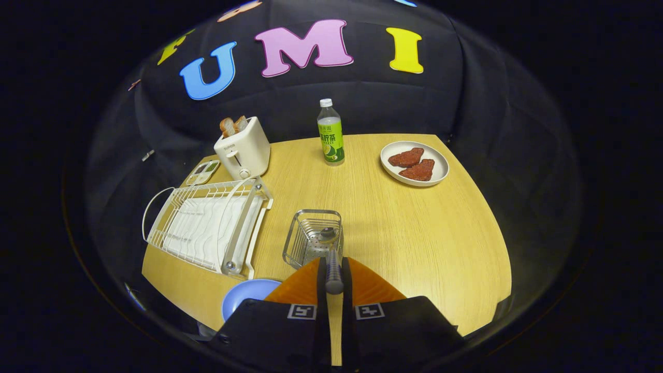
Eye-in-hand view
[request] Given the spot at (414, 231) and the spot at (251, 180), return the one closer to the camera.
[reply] The spot at (414, 231)
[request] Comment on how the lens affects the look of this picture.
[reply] A wide fisheye lens curves the scene and leaves the corners dark.
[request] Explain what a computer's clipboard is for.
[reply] It temporarily holds copied or cut data so that it can be pasted elsewhere.
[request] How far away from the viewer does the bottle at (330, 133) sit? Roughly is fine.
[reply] About 399 millimetres
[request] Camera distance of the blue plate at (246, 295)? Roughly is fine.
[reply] About 215 millimetres
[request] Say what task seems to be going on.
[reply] Possibly handling the small wire basket
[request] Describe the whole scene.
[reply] A light wooden table holds a white toaster with bread in it, a rack, a wire basket, a green-labelled bottle, a bowl with two reddish-brown pieces of food and part of a blue dish. Colourful letters hang on a dark backdrop behind it, and a gripper reaches in from the bottom.
